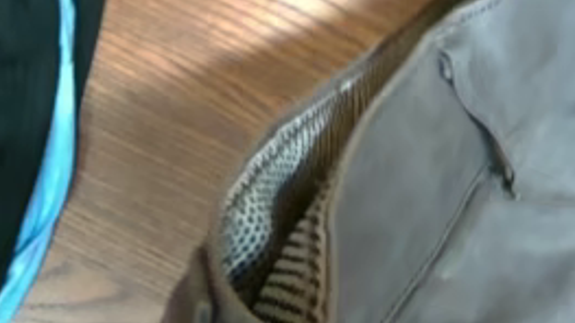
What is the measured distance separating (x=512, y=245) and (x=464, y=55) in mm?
83

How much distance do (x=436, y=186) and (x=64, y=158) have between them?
6.34 inches

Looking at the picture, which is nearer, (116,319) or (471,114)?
(471,114)

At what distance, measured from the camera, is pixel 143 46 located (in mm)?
318

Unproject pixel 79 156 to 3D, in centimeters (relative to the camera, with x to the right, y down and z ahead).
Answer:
(-9.6, -0.2, 32.1)

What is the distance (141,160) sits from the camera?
324 millimetres

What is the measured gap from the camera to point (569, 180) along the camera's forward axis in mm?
319

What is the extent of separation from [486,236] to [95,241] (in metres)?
0.176

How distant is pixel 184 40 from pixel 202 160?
0.055 m

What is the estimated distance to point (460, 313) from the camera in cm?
30.8

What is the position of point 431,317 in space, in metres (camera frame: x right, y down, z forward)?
(0.061, 0.067, 0.307)

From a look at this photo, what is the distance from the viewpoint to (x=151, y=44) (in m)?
0.318

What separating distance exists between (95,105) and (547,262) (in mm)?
210

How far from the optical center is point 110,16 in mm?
316

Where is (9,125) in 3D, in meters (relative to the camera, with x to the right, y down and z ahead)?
(-0.118, -0.015, 0.291)

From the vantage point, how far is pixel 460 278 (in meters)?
0.310

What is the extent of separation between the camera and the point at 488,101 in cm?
31.0

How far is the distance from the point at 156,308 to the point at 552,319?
6.93 inches

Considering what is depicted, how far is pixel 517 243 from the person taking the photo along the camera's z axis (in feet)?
1.030
